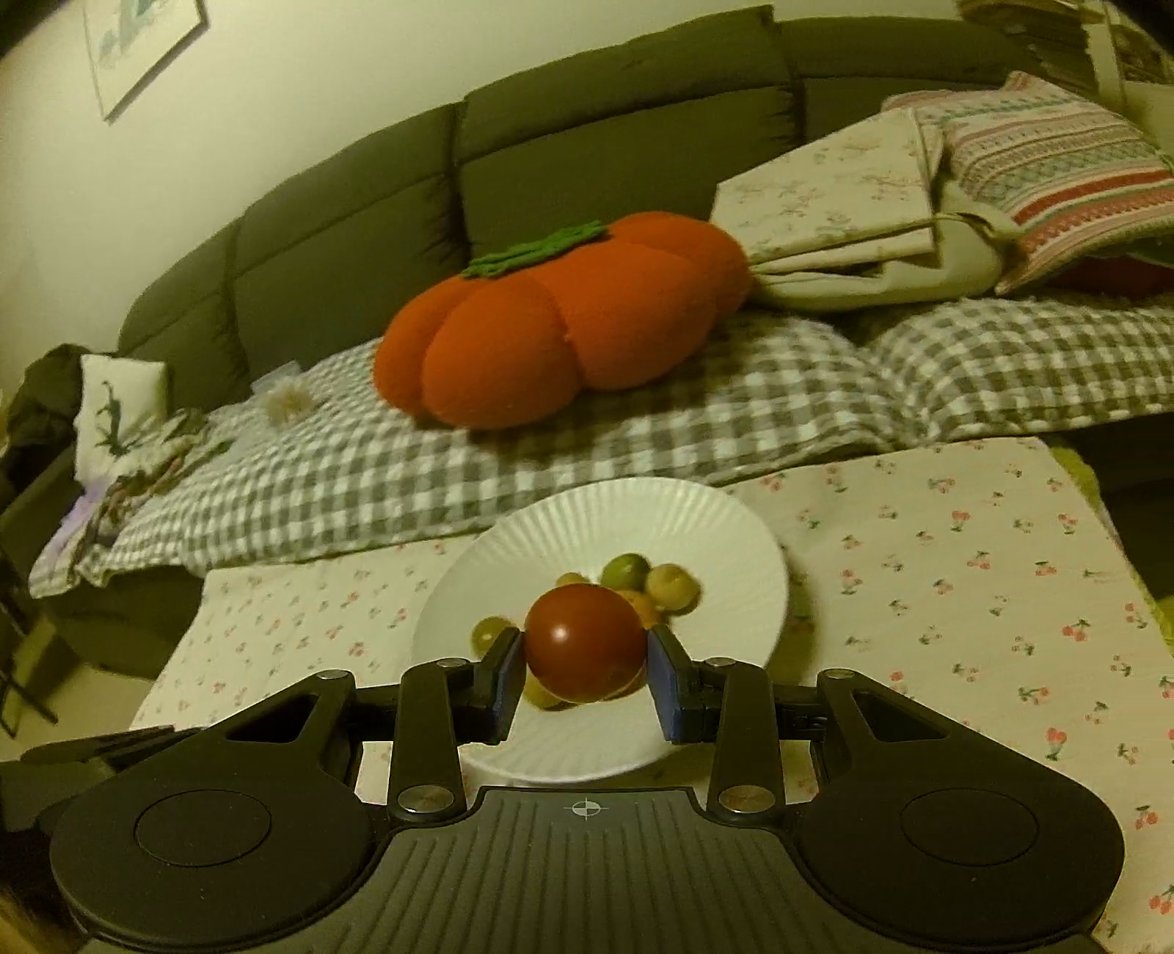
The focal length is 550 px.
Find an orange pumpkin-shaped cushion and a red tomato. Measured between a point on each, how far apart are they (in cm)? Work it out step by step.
Orange pumpkin-shaped cushion: at (605, 316), depth ~ 37.2 cm
Red tomato: at (585, 637), depth ~ 13.1 cm
Difference across the image ~ 16.7 cm
Depth difference = 37.2 - 13.1 = 24.1 cm
Distance = sqrt(difference across the image**2 + depth difference**2) = sqrt(16.7**2 + 24.1**2) = 29.3 cm
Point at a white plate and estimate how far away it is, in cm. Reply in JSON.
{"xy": [670, 521], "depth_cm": 33.5}
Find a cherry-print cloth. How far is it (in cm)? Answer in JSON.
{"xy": [960, 574], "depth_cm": 25.8}
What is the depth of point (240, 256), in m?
0.933
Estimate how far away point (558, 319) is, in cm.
37.9
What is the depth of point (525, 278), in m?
0.413
